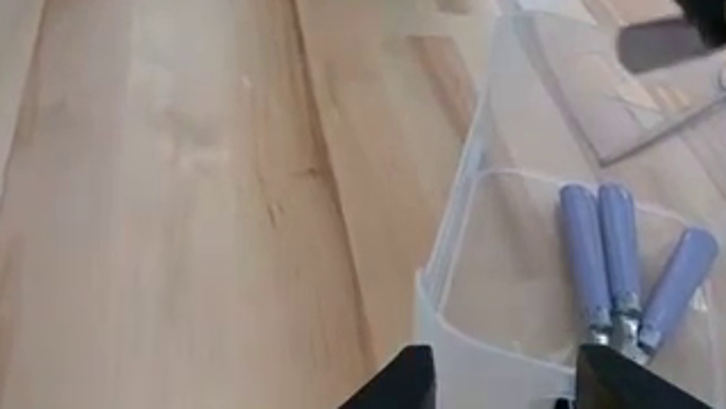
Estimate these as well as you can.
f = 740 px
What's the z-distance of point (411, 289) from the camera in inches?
About 11.9 inches.
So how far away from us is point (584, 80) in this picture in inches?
About 17.4 inches.
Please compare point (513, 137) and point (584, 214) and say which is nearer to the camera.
Point (584, 214).
